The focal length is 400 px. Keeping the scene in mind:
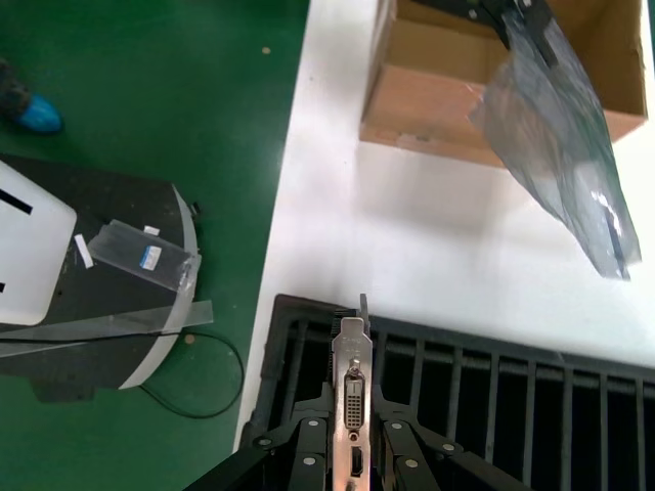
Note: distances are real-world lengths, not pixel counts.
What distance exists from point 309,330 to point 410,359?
104 millimetres

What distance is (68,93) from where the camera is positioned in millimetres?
1290

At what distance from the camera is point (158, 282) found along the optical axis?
3.041 feet

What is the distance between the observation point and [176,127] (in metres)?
1.295

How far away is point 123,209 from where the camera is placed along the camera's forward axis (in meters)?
0.966

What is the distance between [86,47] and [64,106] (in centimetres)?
23.2

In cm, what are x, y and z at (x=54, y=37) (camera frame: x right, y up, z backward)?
(-92.5, 71.0, -133.3)

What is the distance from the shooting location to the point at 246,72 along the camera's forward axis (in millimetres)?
1370

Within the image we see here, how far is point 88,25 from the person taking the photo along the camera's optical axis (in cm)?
135.9

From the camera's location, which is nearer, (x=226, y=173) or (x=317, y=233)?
(x=317, y=233)

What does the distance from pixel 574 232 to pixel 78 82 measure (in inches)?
60.38

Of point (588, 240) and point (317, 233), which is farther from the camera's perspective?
point (317, 233)

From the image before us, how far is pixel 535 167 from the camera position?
0.773ft

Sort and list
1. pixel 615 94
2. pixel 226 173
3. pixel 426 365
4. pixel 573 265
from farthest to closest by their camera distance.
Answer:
1. pixel 226 173
2. pixel 573 265
3. pixel 615 94
4. pixel 426 365

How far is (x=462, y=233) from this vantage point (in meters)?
0.565

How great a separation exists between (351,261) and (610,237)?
1.054ft

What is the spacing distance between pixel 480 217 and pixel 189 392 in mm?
912

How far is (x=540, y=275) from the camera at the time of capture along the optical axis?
0.564 m

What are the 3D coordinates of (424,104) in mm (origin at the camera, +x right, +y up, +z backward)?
(113, 172, -480)

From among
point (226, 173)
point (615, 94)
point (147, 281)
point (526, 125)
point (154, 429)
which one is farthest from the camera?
point (226, 173)

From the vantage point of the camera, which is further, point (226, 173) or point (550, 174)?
point (226, 173)

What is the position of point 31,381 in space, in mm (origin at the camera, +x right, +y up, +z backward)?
(-796, -355, -1057)

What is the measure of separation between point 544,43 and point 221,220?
3.514 feet
